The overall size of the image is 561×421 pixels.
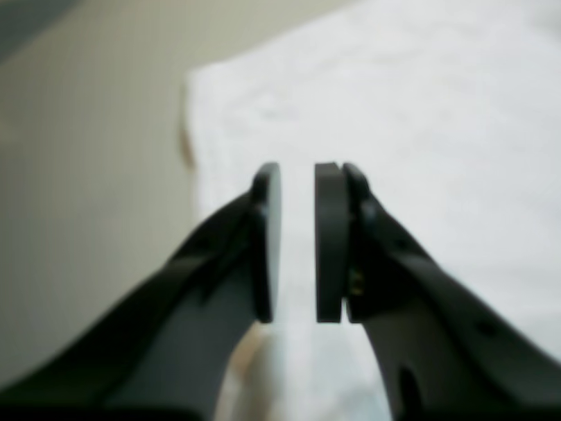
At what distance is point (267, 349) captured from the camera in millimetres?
187

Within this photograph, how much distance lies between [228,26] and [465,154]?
187 mm

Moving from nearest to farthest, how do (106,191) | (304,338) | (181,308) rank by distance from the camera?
(181,308), (304,338), (106,191)

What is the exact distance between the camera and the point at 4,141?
321mm

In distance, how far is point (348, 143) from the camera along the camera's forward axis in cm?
20.6

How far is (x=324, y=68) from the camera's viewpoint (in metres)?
0.227

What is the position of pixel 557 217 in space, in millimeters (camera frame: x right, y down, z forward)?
(124, 3, 160)

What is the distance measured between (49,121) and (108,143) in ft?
0.241

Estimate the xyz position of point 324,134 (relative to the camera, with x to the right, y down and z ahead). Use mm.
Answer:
(26, -43, 213)

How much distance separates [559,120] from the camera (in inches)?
6.76

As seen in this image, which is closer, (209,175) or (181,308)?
(181,308)

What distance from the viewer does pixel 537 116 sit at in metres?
0.176

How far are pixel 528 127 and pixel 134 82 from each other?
26.0cm

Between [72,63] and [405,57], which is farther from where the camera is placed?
[72,63]

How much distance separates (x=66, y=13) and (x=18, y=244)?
225mm

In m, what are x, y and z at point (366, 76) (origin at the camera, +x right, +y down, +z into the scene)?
(0.050, -0.078, 0.215)

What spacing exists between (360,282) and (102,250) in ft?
0.640

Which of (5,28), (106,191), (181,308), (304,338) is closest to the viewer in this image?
(181,308)

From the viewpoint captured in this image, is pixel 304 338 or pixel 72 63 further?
pixel 72 63

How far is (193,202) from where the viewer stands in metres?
0.228

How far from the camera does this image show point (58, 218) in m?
0.265

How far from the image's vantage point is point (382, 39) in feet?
0.717

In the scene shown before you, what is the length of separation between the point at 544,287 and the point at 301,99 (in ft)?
0.520
